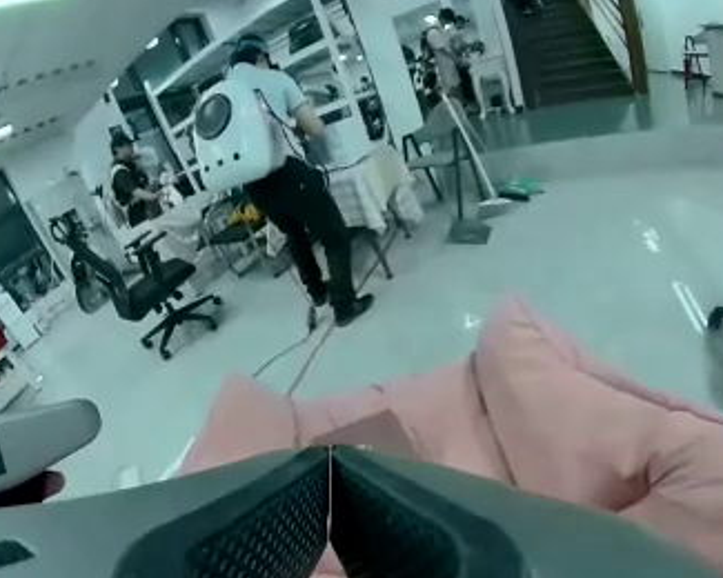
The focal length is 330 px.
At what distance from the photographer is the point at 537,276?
154.1cm

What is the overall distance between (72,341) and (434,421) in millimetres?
4064

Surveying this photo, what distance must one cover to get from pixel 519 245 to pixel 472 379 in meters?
1.441

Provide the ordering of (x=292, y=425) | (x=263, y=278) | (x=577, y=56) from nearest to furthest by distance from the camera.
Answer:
(x=292, y=425) < (x=263, y=278) < (x=577, y=56)

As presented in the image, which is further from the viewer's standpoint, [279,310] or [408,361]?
[279,310]

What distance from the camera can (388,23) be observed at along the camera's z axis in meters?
2.180

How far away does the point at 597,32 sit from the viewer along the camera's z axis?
3.487m

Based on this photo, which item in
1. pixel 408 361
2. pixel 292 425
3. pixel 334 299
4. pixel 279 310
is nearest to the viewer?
pixel 292 425

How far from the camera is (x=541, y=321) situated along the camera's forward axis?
0.481 m

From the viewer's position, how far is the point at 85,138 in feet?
14.025

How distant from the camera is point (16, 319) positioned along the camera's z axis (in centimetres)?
328.5

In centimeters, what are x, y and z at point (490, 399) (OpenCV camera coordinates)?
(21.0, 17.7, 52.0)

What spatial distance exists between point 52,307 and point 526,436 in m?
5.893

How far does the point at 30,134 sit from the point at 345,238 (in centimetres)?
562.5

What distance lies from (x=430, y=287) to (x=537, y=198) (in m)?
1.171

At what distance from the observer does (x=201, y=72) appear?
102.69 inches

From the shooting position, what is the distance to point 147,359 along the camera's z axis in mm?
2058

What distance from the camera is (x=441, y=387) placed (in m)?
0.624

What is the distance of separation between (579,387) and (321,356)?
129.1cm

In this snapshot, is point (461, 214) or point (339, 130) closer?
point (339, 130)

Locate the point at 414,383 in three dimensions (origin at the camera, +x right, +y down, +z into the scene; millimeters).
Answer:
(110, 193, 676)

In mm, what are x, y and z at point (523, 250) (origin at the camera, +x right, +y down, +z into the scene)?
(888, -209, 1759)

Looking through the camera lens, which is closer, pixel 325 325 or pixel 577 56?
pixel 325 325
